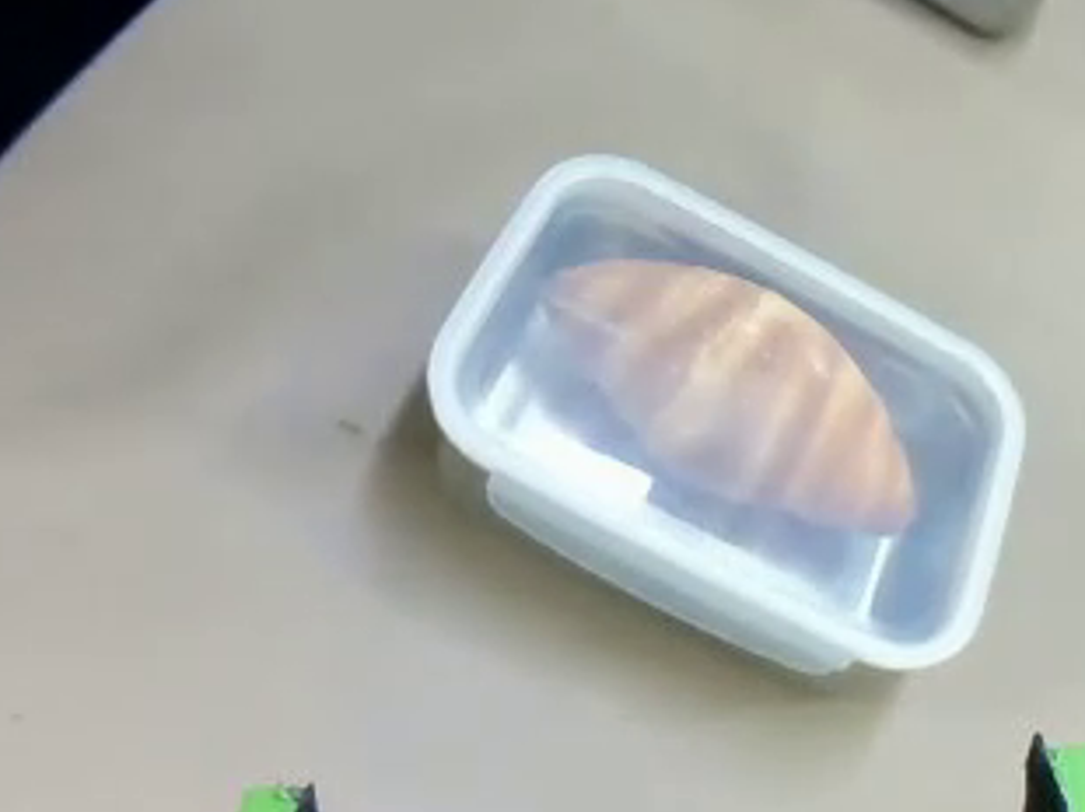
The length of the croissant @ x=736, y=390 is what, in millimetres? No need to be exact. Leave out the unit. 139
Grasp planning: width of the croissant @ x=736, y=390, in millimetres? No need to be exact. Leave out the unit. 72
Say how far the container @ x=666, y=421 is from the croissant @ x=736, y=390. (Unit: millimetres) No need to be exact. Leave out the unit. 25
